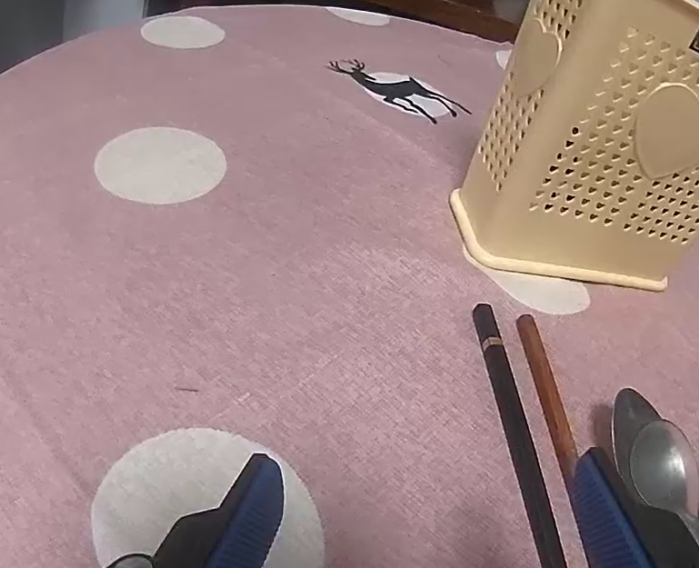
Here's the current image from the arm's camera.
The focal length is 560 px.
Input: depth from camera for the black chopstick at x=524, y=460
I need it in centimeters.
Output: 18.3 centimeters
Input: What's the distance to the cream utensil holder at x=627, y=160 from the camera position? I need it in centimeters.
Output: 22.6 centimeters
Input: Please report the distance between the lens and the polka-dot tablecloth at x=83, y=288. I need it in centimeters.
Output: 19.9 centimeters
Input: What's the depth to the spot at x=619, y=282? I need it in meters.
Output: 0.280 meters
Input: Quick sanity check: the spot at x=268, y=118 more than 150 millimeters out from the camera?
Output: yes
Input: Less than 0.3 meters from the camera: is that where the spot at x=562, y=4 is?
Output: yes
